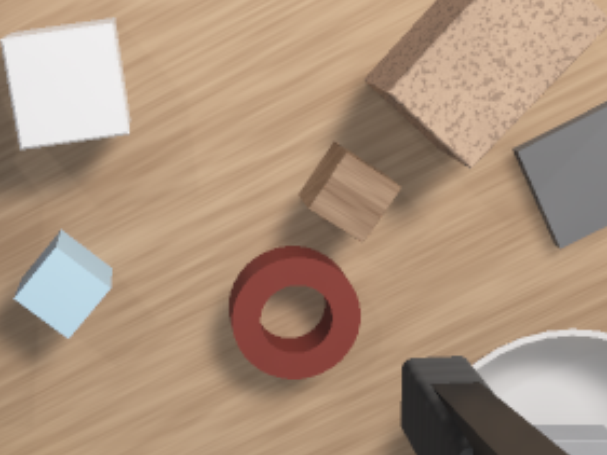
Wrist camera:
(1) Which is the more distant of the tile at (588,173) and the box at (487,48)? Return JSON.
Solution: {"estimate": "tile"}
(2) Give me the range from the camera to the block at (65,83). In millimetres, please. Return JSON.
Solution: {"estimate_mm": 386}
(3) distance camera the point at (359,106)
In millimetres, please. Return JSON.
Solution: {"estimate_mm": 452}
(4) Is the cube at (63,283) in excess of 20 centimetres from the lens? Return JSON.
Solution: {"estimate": true}
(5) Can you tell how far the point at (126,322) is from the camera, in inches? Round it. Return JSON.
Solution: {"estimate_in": 18}
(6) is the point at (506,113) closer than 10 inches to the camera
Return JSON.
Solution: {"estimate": false}
